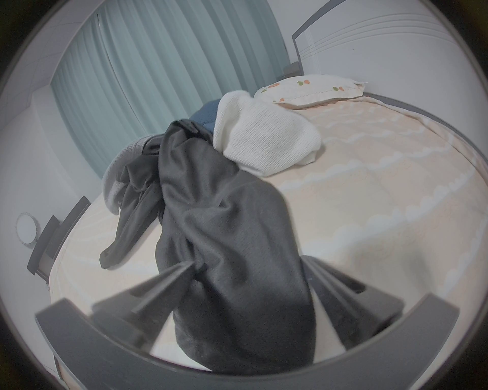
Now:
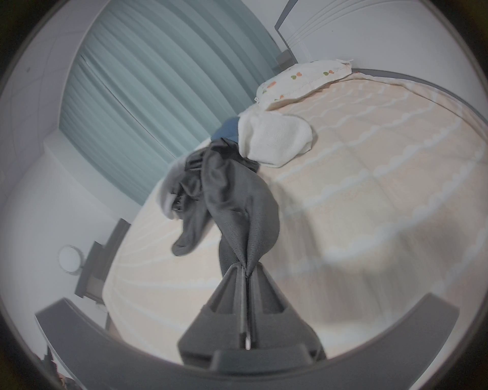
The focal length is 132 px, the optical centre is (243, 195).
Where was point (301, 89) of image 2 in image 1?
[306, 97]
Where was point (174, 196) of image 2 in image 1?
[121, 184]
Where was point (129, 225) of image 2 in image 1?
[89, 204]
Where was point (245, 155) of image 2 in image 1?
[221, 150]
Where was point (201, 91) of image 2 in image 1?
[198, 79]
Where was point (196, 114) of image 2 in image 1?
[186, 102]
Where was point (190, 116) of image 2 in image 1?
[179, 103]
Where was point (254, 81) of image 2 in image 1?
[254, 84]
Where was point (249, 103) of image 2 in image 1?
hidden
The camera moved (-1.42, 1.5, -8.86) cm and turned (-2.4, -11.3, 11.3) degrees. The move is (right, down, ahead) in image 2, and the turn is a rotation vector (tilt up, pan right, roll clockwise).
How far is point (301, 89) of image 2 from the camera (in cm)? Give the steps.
Same point in image 1: (306, 97)
Lens distortion: too large to triangulate
Depth ≈ 38.6 cm
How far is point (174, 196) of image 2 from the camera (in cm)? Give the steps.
Same point in image 1: (121, 184)
Lens distortion: too large to triangulate
Depth ≈ 36.0 cm
